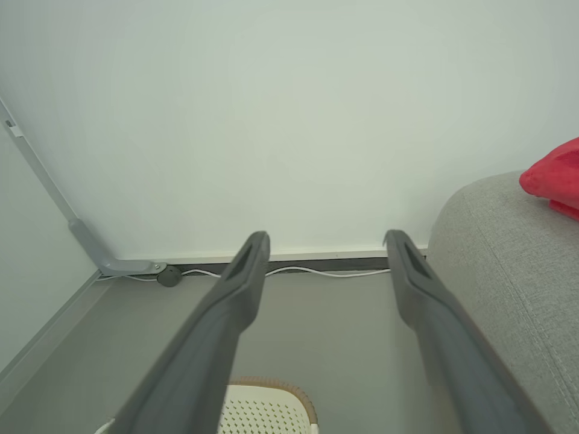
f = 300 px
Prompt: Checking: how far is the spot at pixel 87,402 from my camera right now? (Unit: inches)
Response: 22.2 in.

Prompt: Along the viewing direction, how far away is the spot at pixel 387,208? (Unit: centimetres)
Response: 59.1 cm.

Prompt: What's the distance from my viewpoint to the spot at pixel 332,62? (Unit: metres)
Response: 0.466 m.

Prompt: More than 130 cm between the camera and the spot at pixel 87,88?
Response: No.

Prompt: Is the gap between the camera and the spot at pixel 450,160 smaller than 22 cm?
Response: No.

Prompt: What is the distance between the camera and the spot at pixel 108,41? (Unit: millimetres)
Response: 519 mm.

